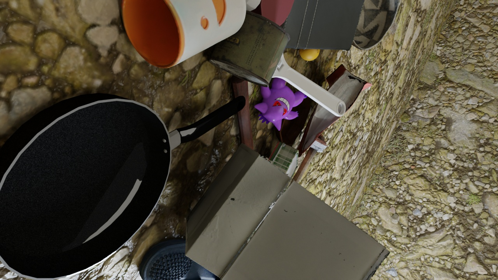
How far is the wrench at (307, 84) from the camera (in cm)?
65.4
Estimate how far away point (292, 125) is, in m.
0.783
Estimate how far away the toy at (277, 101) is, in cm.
66.7
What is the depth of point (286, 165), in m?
0.714
